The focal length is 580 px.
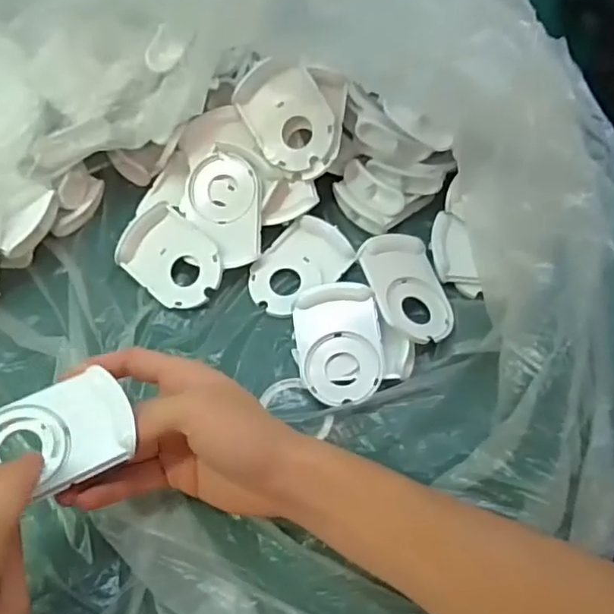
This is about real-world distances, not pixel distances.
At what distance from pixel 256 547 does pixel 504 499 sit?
15.1 centimetres

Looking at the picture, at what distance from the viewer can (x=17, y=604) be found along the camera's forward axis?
0.871 feet

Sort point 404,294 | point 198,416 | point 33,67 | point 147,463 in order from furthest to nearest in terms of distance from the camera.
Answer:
point 33,67 > point 404,294 > point 147,463 > point 198,416

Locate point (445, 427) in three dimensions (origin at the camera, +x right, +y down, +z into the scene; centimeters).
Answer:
(9.3, 8.1, 38.7)

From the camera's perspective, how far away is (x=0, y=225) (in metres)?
0.415

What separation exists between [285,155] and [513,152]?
0.178 metres

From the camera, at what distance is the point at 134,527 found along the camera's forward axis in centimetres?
33.9

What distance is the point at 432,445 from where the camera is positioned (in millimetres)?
377

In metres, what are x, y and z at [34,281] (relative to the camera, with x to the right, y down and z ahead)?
(-0.207, -0.019, 0.443)

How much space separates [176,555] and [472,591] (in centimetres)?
16.8

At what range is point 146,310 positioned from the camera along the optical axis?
42.7cm

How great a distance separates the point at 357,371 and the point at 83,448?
0.181 metres

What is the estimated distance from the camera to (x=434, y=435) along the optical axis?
38.6 cm

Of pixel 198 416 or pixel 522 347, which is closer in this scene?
pixel 198 416

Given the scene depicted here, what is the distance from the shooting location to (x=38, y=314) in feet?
1.403

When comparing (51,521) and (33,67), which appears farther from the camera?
(33,67)

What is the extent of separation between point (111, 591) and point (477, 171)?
0.327 m

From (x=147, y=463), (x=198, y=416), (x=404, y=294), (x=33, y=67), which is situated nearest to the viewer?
(x=198, y=416)

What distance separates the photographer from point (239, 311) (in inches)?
16.90

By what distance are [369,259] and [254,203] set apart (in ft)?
0.317

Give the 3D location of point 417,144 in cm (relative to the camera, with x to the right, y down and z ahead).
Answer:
(7.8, -11.4, 42.8)

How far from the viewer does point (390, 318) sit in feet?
1.299
